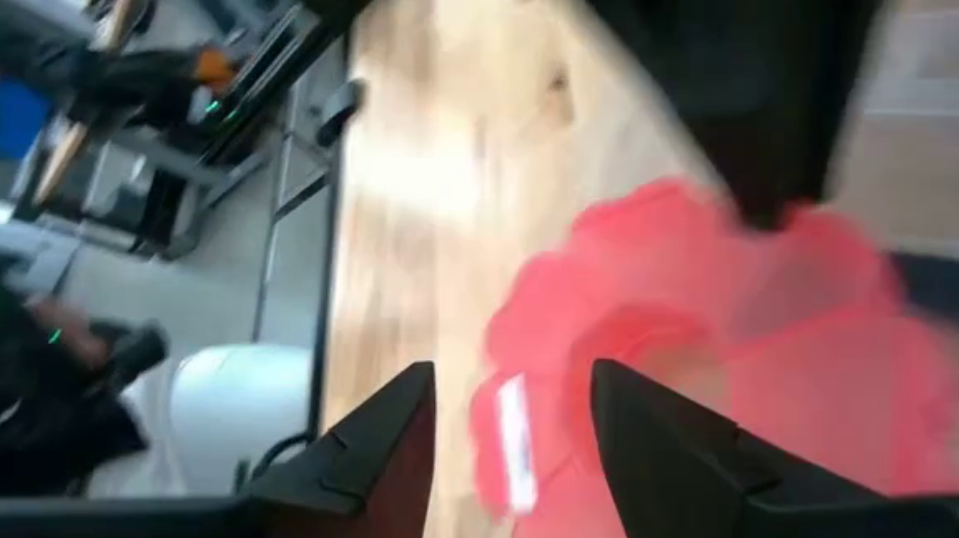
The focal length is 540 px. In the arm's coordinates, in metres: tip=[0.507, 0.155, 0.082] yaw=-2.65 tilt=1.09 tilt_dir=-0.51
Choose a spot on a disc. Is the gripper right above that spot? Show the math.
Disc: pixel (715, 381)
Going straight down, the gripper lands at: (695, 448)
Error right in the picture ≈ 0.010 m
Error up in the picture ≈ 0.019 m
Picture right, in the arm's axes = (cos(yaw), sin(yaw)) = (cos(-2.65), sin(-2.65)) = (-0.882, -0.472)
Picture up, in the arm's axes = (-sin(yaw), cos(yaw)) = (0.472, -0.882)
Move = error right * picture right + error up * picture up = 0.010 * (-0.882, -0.472) + 0.019 * (0.472, -0.882) = (0.000, -0.021) m
Goal = tip + move = (0.507, 0.155) + (0.000, -0.021) = (0.507, 0.134) m
Length of the move = sqrt(0.000^2 + (-0.021)^2) = 0.021 m
Lined up (within 0.02 m)? 0.021 >= 0.02, so no
